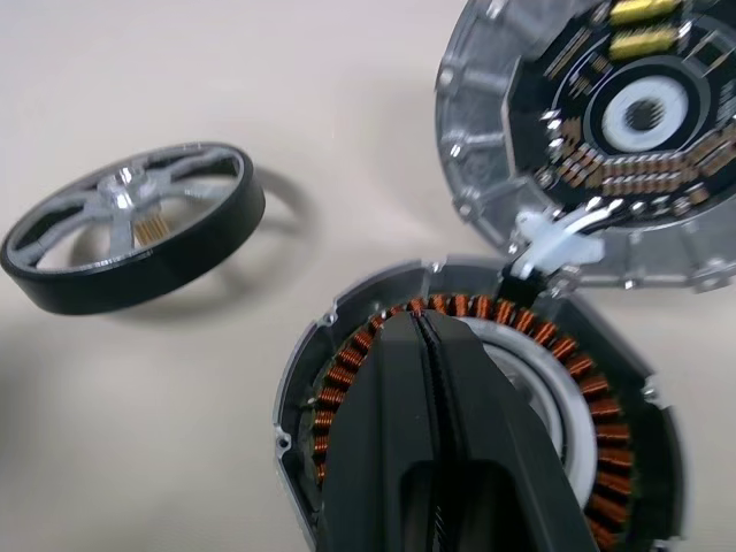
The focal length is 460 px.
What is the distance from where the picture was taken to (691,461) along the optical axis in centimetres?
12.7

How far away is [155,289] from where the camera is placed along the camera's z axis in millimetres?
129

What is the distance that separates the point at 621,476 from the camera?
10.5cm

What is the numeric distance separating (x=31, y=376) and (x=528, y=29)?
178 millimetres

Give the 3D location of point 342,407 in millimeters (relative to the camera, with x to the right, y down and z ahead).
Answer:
(-3, 21, 72)

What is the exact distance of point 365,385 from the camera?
0.242 ft

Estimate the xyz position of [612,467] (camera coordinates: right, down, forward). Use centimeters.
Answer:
(5.9, 4.5, 10.6)

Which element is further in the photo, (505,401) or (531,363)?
(531,363)

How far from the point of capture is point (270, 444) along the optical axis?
0.443 ft

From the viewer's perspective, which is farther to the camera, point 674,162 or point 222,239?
point 222,239

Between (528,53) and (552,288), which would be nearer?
(528,53)

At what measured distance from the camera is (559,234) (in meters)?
0.120

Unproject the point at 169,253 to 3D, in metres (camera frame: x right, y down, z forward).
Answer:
(-0.054, -0.006, 0.128)

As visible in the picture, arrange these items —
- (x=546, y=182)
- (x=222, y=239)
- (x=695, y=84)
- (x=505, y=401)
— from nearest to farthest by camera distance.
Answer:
(x=505, y=401)
(x=695, y=84)
(x=546, y=182)
(x=222, y=239)

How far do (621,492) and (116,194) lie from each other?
0.548 feet

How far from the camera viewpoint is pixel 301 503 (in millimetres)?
99

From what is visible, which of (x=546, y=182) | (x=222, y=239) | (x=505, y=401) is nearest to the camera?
(x=505, y=401)

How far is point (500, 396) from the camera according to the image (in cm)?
6.7

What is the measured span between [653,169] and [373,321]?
0.261ft

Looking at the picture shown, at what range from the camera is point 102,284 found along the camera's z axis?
124 millimetres

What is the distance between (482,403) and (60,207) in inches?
6.46

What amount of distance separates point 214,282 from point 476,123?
0.352 feet

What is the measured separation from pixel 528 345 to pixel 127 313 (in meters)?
0.135
